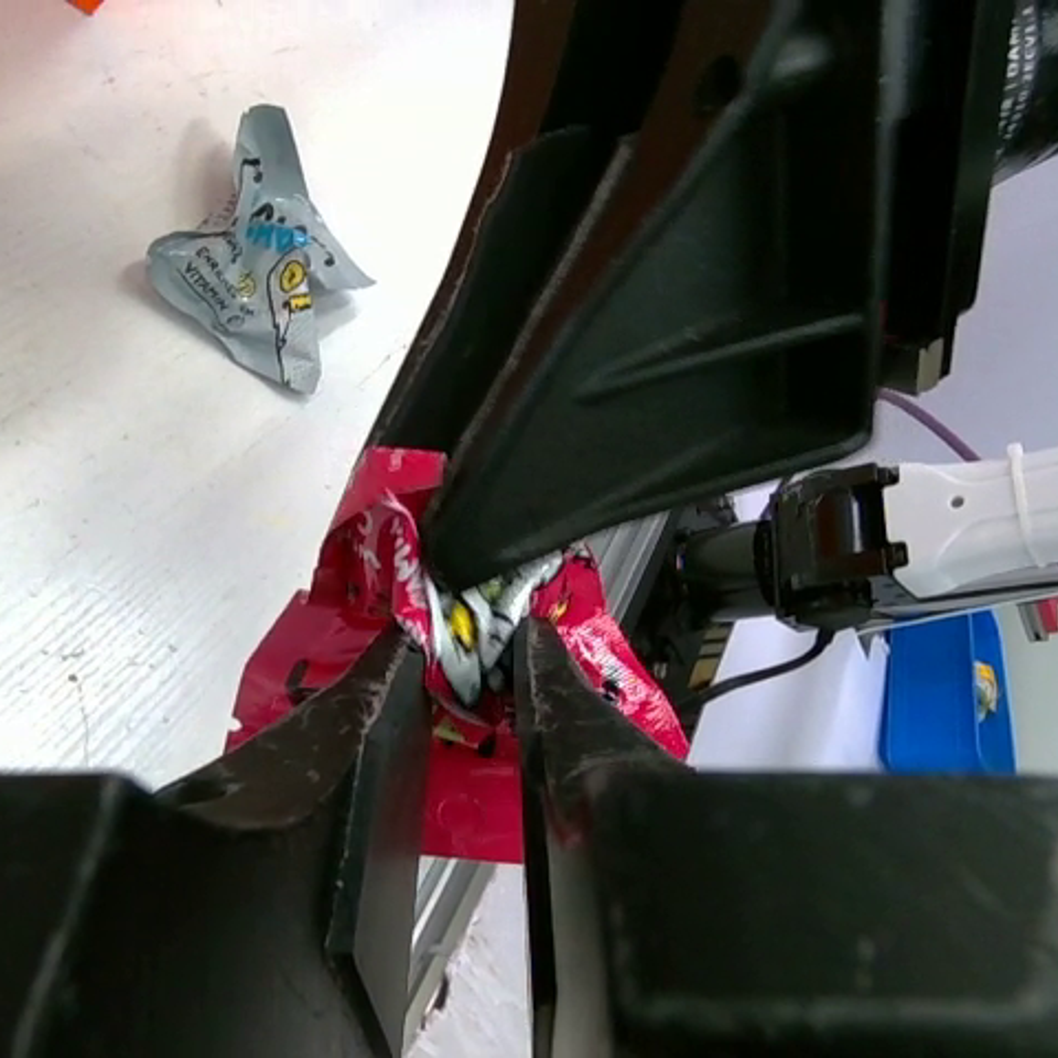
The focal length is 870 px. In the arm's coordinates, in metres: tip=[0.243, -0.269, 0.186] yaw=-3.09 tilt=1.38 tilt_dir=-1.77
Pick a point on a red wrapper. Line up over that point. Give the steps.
Red wrapper: pixel (342, 591)
Spot straight below the gripper: (29, 728)
Error right in the picture ~ -0.022 m, ignoring height (the point only appears right of the landing spot because of the viewpoint)
Error up in the picture ~ 0.003 m
Picture right, in the arm's axes = (cos(yaw), sin(yaw)) = (cos(-3.09), sin(-3.09)) = (-0.999, -0.052)
Picture up, in the arm's axes = (-sin(yaw), cos(yaw)) = (0.052, -0.999)
Move = error right * picture right + error up * picture up = -0.022 * (-0.999, -0.052) + 0.003 * (0.052, -0.999) = (0.022, -0.002) m
Target = tip + move = (0.243, -0.269) + (0.022, -0.002) = (0.265, -0.271) m
Length of the move = sqrt(0.022**2 + (-0.002)**2) = 0.022 m
Lined up before the move (within 0.02 m)? 0.022 >= 0.02, so no
